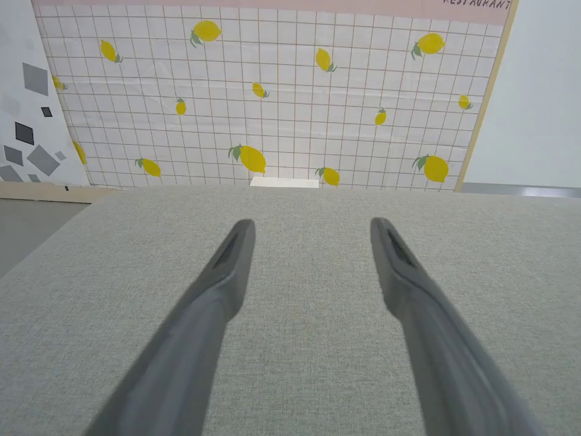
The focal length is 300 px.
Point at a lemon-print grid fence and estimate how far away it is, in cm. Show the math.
Pixel: (315, 126)
Edge pixels: (59, 96), (481, 99)
Size in pixels = √((481 − 59)² + (99 − 96)²) = 422 px
True size ≈ 124.2 cm
Distance = focal length × true size / size in pixels = 300 × 124.2 / 422 = 88.3 cm
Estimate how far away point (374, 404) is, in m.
0.187
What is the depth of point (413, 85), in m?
0.832
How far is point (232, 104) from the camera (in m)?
0.877
